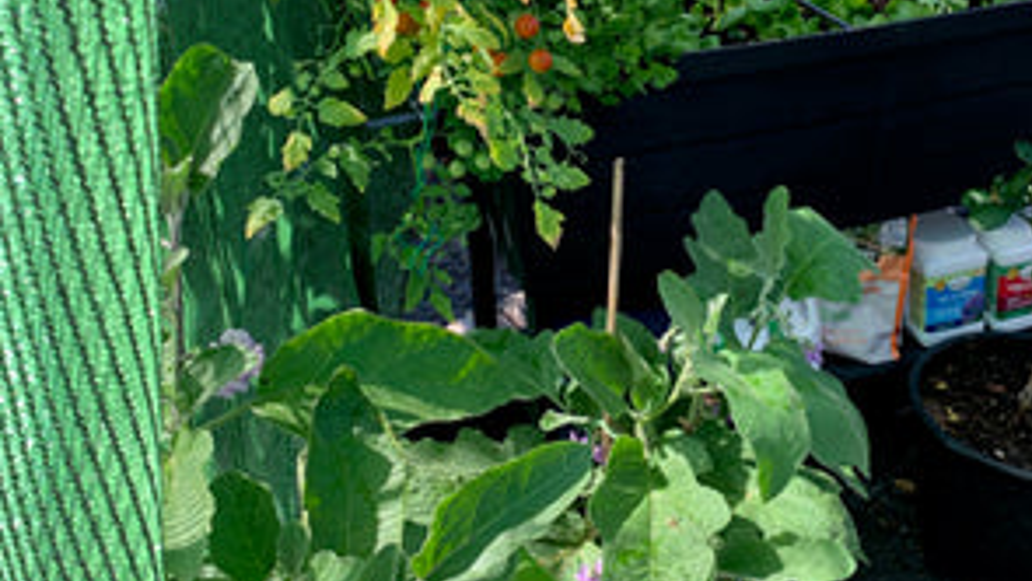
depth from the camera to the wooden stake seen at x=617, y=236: 1.70 m
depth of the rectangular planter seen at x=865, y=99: 2.12 m
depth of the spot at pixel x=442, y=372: 1.31 m
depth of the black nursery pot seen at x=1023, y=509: 2.08 m
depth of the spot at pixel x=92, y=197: 0.85 m
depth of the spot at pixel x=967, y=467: 2.10 m
